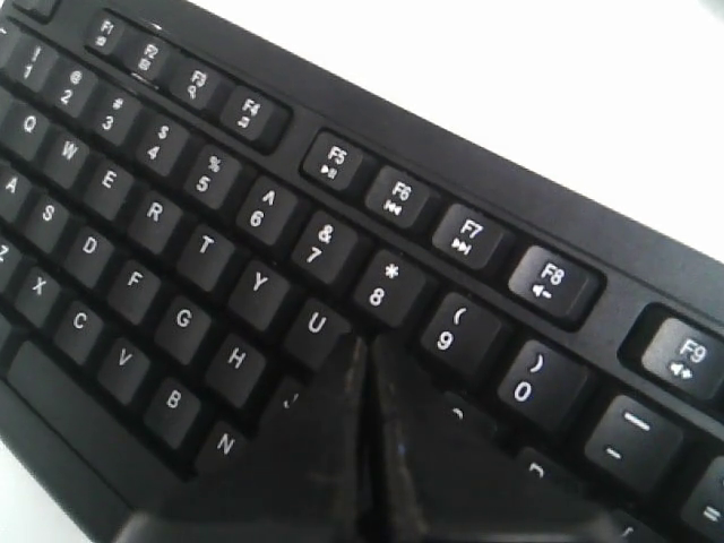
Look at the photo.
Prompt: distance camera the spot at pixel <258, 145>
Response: 14.6 centimetres from the camera.

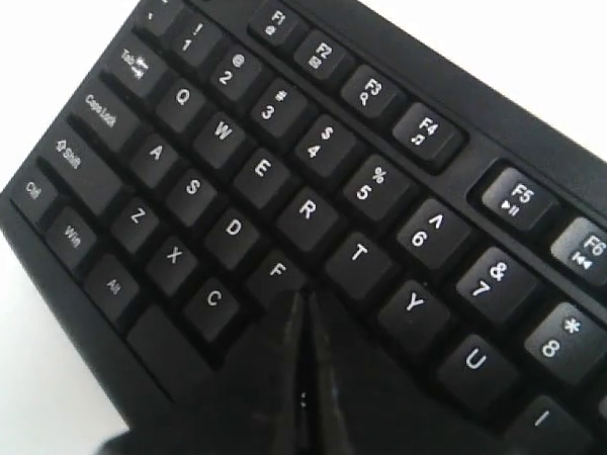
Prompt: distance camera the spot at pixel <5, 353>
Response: 19.0 centimetres from the camera.

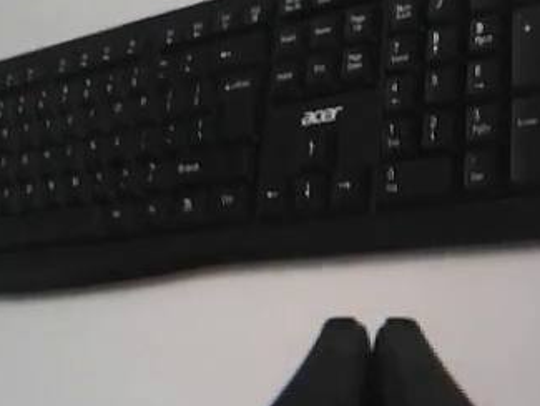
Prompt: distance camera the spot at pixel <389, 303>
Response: 33.2 centimetres from the camera.

